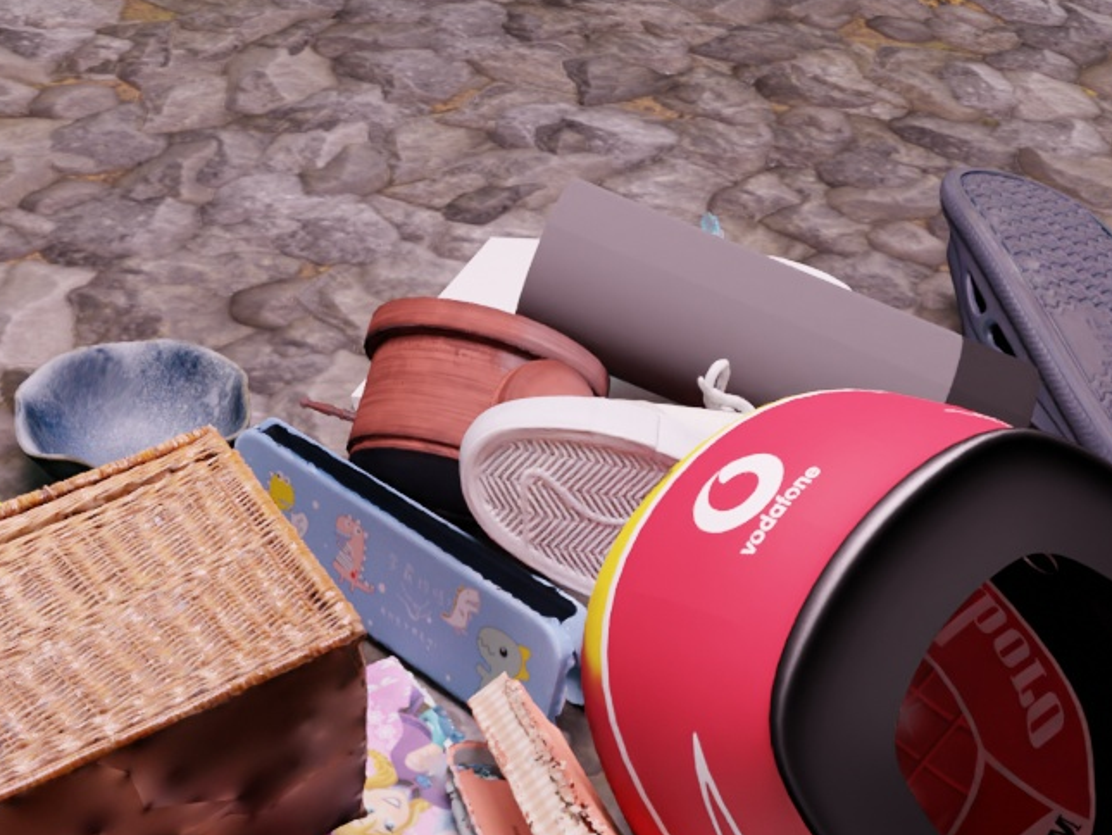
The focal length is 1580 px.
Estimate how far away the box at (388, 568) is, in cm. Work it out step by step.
Edges: (234, 446), (576, 675)
Real size parallel to the image plane ≈ 18.2 cm
Size in pixels = √((576 - 234)² + (675 - 446)²) = 412 px
Depth = focal length × real size / size in pixels = 1580 × 18.2 / 412 = 69.8 cm
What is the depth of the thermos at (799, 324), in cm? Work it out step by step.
Edges: (542, 228), (1027, 426)
Real size parallel to the image plane ≈ 25.3 cm
Size in pixels = √((1027 - 542)² + (426 - 228)²) = 524 px
Depth = focal length × real size / size in pixels = 1580 × 25.3 / 524 = 76.3 cm
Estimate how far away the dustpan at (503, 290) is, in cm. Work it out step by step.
Edges: (467, 262), (850, 290)
Real size parallel to the image plane ≈ 21.7 cm
Size in pixels = √((850 - 467)² + (290 - 262)²) = 384 px
Depth = focal length × real size / size in pixels = 1580 × 21.7 / 384 = 89.3 cm
